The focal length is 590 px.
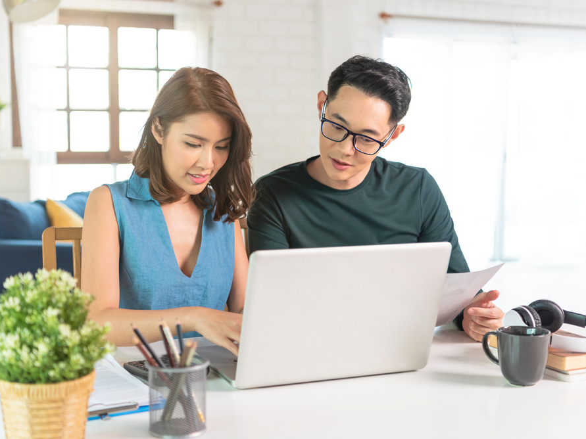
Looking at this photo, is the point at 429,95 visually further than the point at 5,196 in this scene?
Yes

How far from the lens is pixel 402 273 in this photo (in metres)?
0.94

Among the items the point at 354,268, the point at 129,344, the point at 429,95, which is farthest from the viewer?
the point at 429,95

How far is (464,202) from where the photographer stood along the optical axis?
5.42m

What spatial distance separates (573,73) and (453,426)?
18.3 feet

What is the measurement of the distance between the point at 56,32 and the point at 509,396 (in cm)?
450

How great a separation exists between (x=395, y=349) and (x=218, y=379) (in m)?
0.31

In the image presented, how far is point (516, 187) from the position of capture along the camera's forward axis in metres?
5.54

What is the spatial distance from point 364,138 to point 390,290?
0.66 metres

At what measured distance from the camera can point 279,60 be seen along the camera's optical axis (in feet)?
15.9

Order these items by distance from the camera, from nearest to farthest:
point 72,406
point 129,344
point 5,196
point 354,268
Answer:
point 72,406 < point 354,268 < point 129,344 < point 5,196

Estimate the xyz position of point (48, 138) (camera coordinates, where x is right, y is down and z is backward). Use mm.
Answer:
(-1879, -619, -4470)

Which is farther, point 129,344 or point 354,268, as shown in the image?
point 129,344

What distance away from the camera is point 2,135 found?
4.50 metres

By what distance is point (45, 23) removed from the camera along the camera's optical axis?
4427mm

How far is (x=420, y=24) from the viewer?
16.9 ft

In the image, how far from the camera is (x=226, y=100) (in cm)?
129

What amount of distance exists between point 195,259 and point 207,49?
3599mm

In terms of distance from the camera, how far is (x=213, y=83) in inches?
50.7

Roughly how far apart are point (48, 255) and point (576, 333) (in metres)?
1.14

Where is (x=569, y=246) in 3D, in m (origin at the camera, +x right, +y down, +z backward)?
(2.65, 0.26, -5.67)

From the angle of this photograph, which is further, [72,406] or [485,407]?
[485,407]

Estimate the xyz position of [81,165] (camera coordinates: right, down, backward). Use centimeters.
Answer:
(-174, -44, -479)
